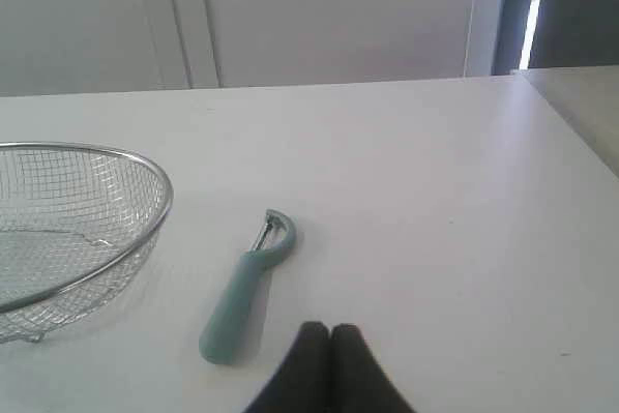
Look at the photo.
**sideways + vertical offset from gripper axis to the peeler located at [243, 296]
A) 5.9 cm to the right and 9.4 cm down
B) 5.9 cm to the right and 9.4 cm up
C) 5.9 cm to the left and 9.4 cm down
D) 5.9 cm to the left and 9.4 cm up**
C

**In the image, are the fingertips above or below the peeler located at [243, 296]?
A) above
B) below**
B

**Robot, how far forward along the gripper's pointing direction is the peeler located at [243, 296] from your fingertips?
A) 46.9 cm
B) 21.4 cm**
B

